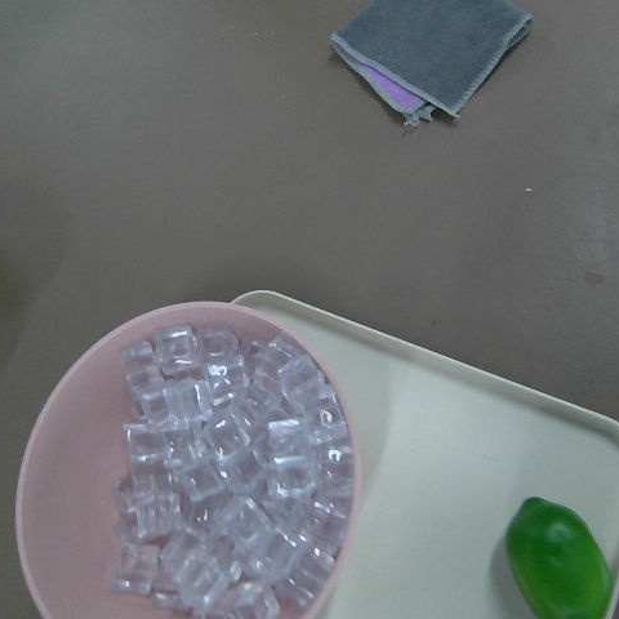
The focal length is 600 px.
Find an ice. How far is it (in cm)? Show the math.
Position in the image: (176, 344)
Edges: (170, 326), (182, 374)
Apparent size = sqrt((182 - 170)**2 + (374 - 326)**2) = 49 px
Real size ~ 3.0 cm
Distance from the camera = focal length * real size / apparent size = 600 * 3.0 / 49 = 36.7 cm
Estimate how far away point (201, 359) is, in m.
0.371
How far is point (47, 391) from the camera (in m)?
0.471
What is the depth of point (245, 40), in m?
0.543
